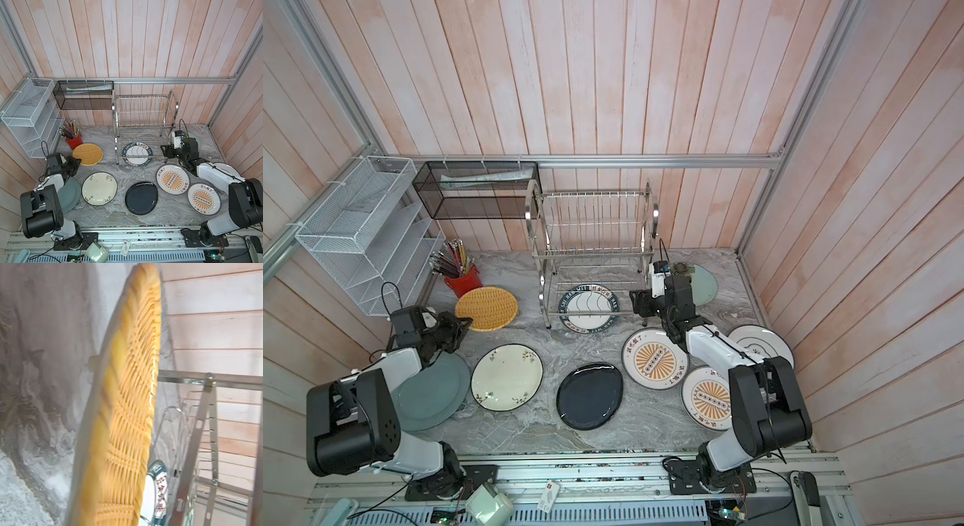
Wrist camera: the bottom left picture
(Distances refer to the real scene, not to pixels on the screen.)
What is the distance between pixel (107, 370) and pixel (91, 292), measured point to point? Reply in plain English.
Roughly 19 cm.
Does the camera see pixel (212, 396) from a shorter distance than pixel (17, 288)?
no
Taking pixel (25, 368) as the reference, how far behind it is pixel (91, 292) in depth? Reply in plain English.
By about 7 cm.
Please give distance of pixel (25, 349) from pixel (30, 441). Reply in plain English.
Roughly 6 cm.
what depth is pixel (25, 349) at
Reply in plain English.
Pixel (25, 349) sits about 18 cm away.
Camera-to-pixel (107, 370) range? Reply in plain English.
The camera is 8 cm from pixel (107, 370).
